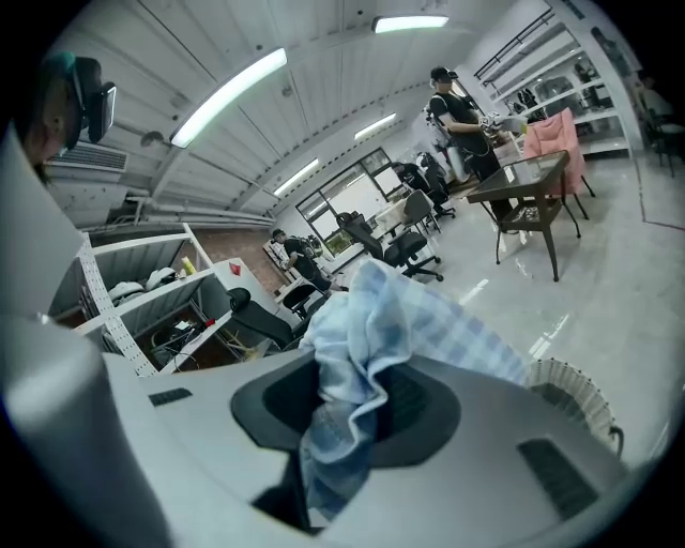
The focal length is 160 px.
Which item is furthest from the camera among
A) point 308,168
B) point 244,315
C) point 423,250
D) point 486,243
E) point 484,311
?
point 308,168

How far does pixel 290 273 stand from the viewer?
12.178ft

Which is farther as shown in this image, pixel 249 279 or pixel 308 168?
pixel 308 168

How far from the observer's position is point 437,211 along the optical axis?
2847 millimetres

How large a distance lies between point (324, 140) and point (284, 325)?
360.8 cm

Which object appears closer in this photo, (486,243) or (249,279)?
(486,243)

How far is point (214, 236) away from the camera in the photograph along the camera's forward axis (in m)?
2.401

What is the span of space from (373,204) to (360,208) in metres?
0.411

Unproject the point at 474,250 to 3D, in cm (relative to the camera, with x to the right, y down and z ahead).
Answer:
(132.9, -18.7, 144.1)

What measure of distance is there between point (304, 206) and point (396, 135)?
146.58 inches

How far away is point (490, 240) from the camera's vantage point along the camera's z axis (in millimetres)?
1361

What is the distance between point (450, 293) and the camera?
1250mm

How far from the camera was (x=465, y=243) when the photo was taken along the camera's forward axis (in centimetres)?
167.8

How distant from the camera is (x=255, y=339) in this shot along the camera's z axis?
144.6cm

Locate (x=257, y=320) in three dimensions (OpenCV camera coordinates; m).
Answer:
(-0.733, 0.417, 1.158)

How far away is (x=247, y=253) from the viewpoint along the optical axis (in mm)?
3096

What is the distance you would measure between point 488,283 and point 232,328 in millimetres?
2389

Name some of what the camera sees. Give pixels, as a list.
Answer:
- dark table (524, 183)
- cloth (352, 352)
